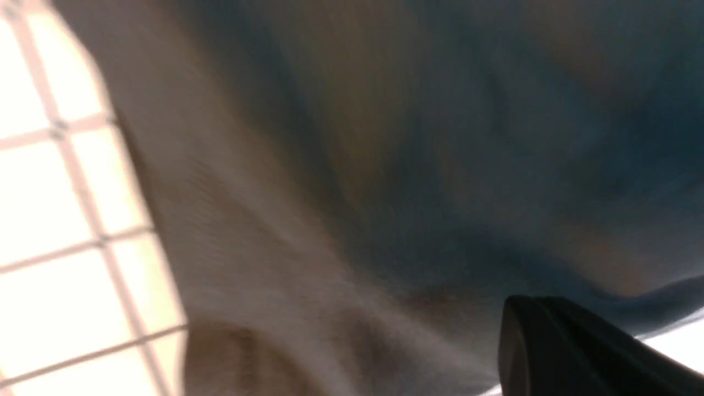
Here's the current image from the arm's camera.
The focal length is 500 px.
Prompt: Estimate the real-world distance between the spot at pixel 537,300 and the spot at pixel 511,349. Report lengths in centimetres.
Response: 1.3 centimetres

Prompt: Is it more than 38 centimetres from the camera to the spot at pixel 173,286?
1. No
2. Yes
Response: 1

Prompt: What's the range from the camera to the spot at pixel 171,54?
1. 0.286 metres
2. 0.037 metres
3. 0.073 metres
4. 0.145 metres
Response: 4

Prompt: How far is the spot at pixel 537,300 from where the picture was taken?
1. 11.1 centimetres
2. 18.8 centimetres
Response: 1

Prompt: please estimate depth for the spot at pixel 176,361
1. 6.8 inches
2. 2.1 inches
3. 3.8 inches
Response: 1

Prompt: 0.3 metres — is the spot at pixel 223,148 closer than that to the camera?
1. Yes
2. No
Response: 1

